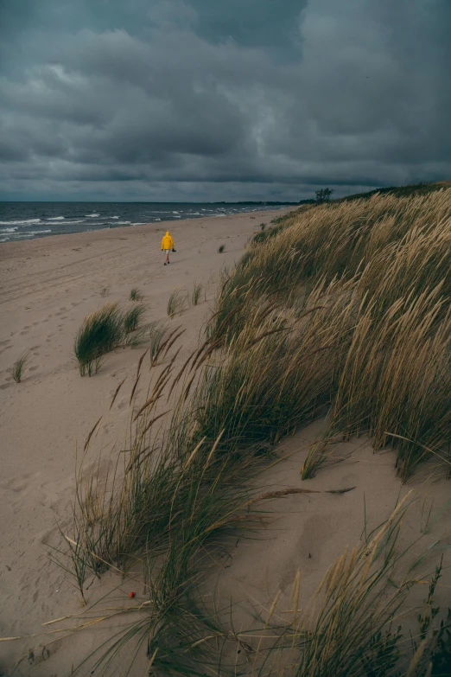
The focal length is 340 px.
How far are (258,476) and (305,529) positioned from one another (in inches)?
14.5

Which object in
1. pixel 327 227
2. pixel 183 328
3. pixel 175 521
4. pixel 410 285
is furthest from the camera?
pixel 327 227

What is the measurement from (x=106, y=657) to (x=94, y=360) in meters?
3.43

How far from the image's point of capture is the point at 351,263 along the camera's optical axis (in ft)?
14.8

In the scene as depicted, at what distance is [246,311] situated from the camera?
359cm

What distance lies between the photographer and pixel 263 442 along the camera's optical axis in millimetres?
2105

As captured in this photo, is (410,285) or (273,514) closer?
(273,514)

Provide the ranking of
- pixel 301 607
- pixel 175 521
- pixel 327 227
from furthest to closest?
1. pixel 327 227
2. pixel 175 521
3. pixel 301 607

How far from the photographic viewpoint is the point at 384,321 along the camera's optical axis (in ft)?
8.66

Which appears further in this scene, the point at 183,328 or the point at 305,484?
the point at 183,328

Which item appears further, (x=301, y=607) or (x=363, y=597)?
(x=301, y=607)

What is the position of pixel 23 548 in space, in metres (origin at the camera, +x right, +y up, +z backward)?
(-1.12, -1.16, -1.89)

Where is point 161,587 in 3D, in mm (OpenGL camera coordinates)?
(-251, -972, -1328)

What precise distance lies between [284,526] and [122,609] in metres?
0.77

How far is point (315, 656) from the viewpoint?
38.4 inches

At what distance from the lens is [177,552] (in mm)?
1479

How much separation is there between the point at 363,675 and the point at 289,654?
25cm

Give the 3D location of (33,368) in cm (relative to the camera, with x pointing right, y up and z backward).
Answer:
(-254, -40, -448)

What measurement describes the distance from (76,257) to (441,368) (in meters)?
14.9

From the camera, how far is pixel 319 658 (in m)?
1.03

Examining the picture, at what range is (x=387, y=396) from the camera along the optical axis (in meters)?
1.85

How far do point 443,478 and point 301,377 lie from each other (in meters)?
0.91

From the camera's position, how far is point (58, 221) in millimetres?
37406
